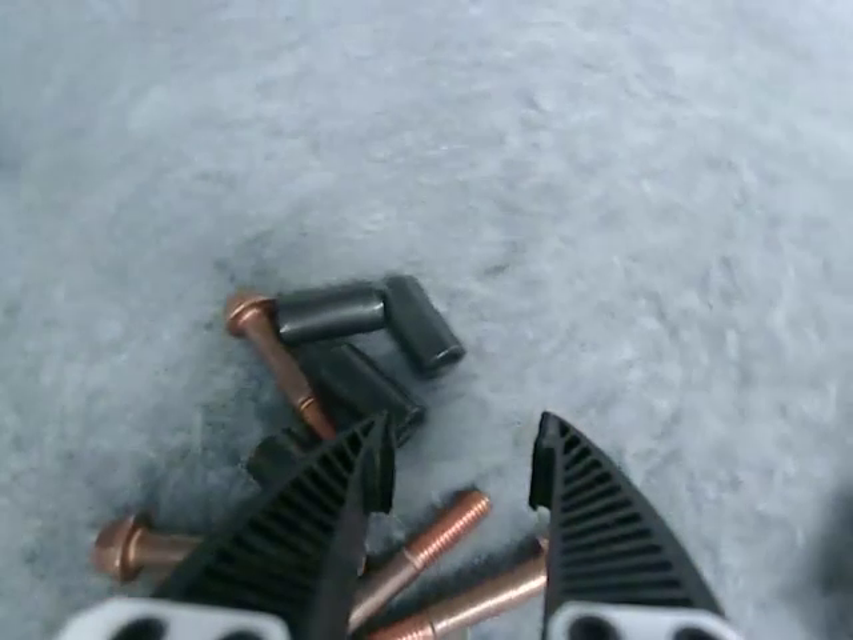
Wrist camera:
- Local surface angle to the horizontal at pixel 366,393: 11°
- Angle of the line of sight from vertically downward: 29°
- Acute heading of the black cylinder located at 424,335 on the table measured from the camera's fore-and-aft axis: 30°
